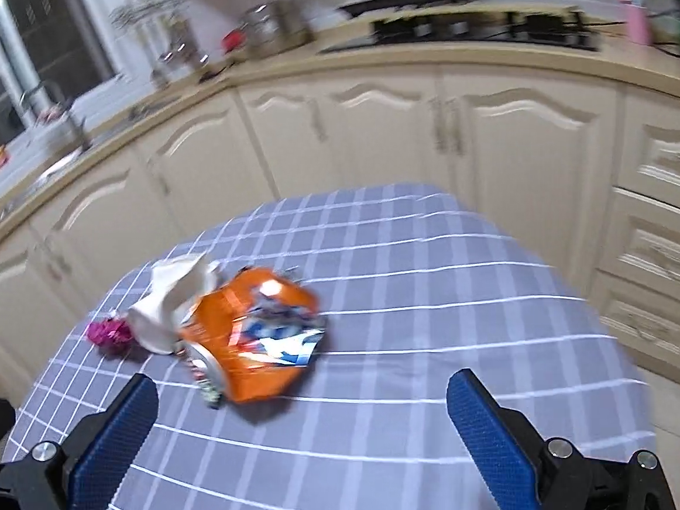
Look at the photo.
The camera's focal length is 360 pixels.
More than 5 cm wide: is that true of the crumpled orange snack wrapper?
yes
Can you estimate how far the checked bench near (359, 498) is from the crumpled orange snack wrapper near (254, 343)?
12.8 cm
